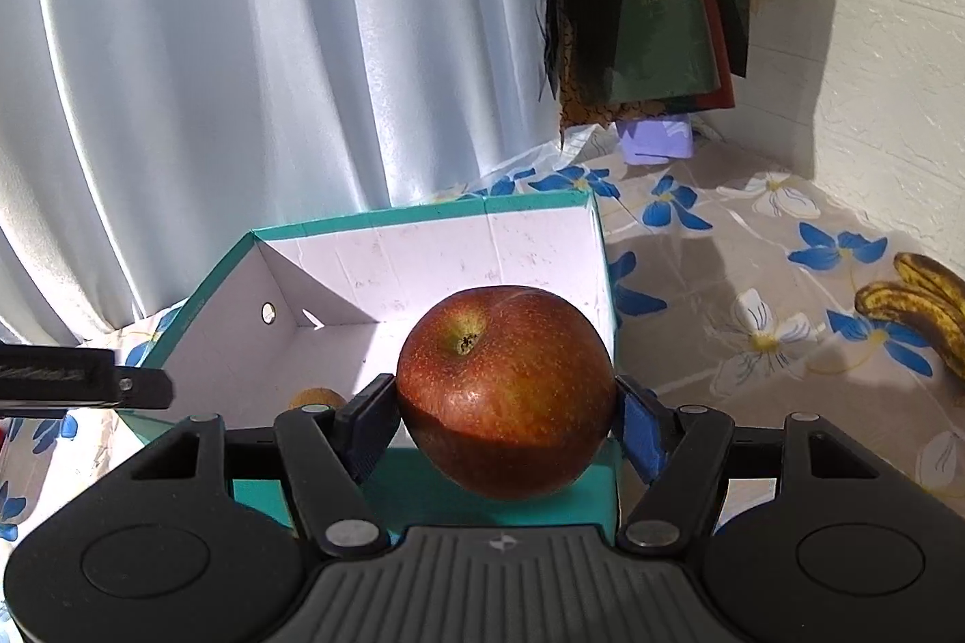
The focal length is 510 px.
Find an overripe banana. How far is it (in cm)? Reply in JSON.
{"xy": [903, 304], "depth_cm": 30.3}
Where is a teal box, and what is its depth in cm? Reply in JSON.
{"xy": [308, 304], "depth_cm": 43.8}
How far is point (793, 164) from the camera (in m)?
0.520
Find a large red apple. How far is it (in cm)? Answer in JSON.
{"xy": [505, 375], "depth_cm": 10.6}
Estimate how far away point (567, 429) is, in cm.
10.6
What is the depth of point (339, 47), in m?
0.502
